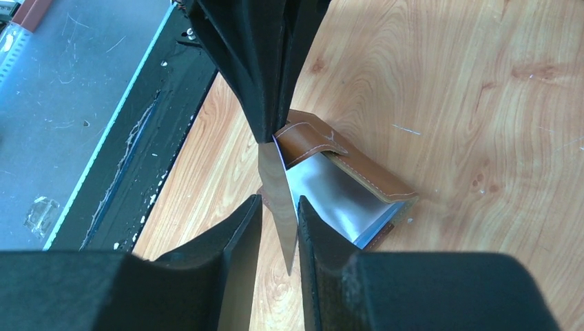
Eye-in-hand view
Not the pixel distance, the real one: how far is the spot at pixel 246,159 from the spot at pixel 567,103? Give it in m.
0.247 m
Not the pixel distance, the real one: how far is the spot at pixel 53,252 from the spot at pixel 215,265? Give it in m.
0.034 m
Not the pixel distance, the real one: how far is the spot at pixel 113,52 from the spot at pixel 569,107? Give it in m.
0.508 m
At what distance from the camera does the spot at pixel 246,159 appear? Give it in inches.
11.2 in
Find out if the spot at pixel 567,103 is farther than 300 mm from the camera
Nope
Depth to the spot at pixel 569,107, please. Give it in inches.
7.7 in
